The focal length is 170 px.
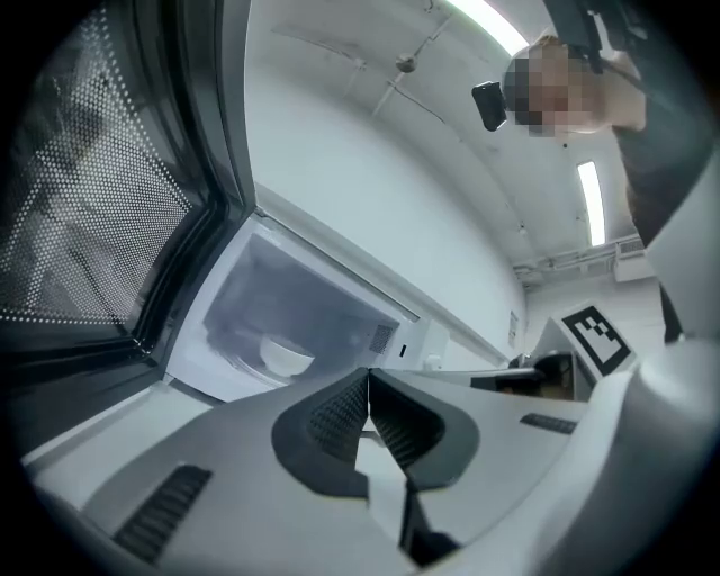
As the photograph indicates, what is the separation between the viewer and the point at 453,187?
6.071 ft

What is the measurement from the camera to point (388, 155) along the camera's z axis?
139.3 cm

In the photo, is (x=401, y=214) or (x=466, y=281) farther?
(x=466, y=281)

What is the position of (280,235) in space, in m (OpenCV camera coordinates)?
(-0.106, -0.068, 0.206)

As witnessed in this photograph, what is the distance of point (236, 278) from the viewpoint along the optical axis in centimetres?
34.1

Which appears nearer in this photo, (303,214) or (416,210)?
(303,214)

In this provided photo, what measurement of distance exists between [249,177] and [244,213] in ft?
0.15

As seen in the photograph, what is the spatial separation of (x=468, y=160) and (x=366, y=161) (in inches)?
50.39

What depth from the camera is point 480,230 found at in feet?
6.53

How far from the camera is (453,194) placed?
1811 millimetres

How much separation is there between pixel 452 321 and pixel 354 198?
4.618 feet

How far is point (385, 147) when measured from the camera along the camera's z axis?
4.588 ft

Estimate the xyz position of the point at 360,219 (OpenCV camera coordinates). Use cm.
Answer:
(-0.5, -47.1, 114.0)

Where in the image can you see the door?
(101, 190)

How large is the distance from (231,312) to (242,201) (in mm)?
330

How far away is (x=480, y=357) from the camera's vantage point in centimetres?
177.4

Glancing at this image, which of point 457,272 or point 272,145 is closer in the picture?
point 272,145

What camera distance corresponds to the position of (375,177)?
126.5cm
